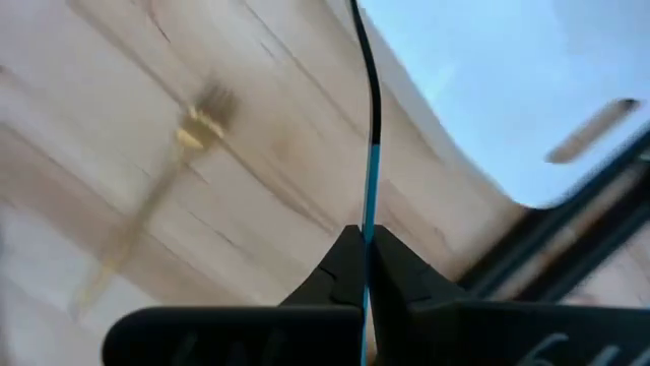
[INFO] depth reading for pixel 558,135: 240 mm
[INFO] pixel 423,281 to pixel 290,263 dist: 183 mm
[INFO] pixel 423,281 depth: 69 mm
